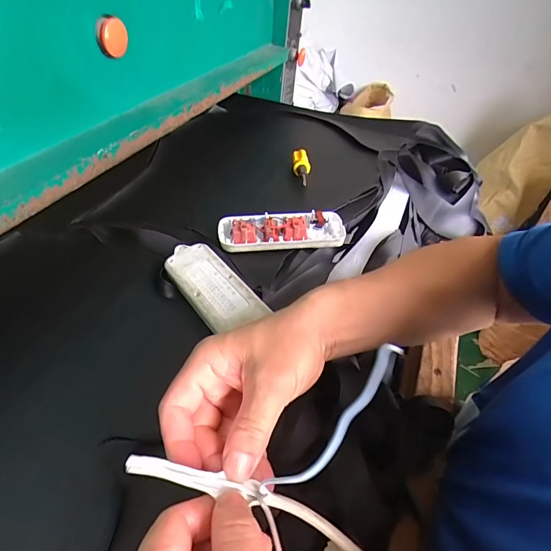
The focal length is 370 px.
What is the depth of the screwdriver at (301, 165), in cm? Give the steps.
Edge pixels: (296, 149), (306, 186)
True size across the view ≈ 6.1 cm
Size in the image = sqrt((306 - 296)^2 + (186 - 149)^2) = 38 px
Depth = focal length * true size / size in the image = 370 * 6.1 / 38 = 59.4 cm
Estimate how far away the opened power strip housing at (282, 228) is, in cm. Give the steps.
Edge pixels: (217, 234), (345, 227)
True size across the view ≈ 16.3 cm
Size in the image = sqrt((345 - 217)^2 + (234 - 227)^2) = 128 px
Depth = focal length * true size / size in the image = 370 * 16.3 / 128 = 47.1 cm
